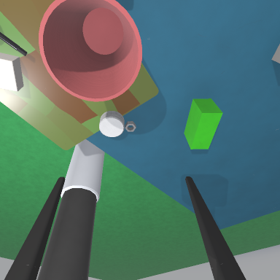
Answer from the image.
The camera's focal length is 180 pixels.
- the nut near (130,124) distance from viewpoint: 0.293 m.
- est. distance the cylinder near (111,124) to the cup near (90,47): 0.109 m.
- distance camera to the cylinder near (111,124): 0.275 m.
